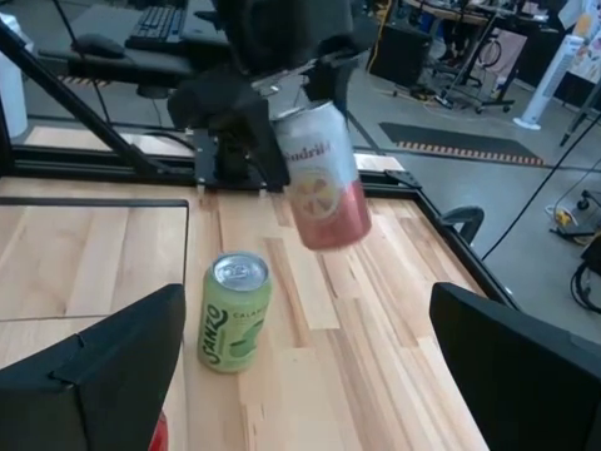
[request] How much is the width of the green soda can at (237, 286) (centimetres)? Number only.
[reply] 5.8
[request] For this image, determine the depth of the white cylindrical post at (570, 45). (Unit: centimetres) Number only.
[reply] 400.8
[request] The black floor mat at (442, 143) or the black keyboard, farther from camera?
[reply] black floor mat
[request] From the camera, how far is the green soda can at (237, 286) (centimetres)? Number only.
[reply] 36.1
